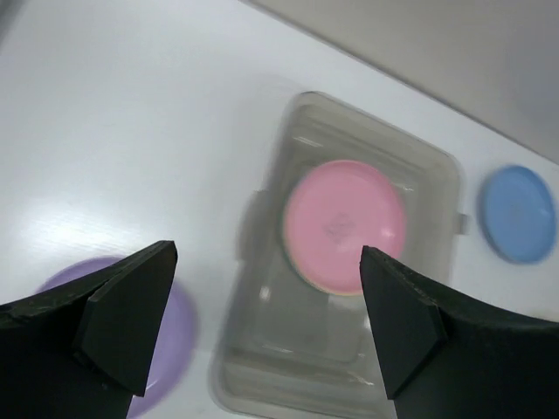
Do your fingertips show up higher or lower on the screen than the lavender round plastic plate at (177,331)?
Higher.
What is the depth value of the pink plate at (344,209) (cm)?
52.0
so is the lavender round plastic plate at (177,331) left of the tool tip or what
Yes.
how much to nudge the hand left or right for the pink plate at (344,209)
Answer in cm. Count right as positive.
10.2
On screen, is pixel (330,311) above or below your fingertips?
Below.
